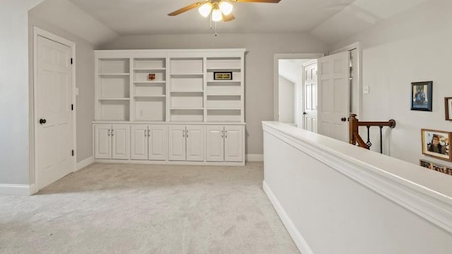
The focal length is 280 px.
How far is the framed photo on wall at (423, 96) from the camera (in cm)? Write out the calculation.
Opposite edges: (421, 81), (421, 111)
Actual size ≈ 32.5 cm
Size in pixels = 111 − 81 = 30 px
Distance = focal length × actual size / size in pixels = 280 × 32.5 / 30 = 303.3 cm
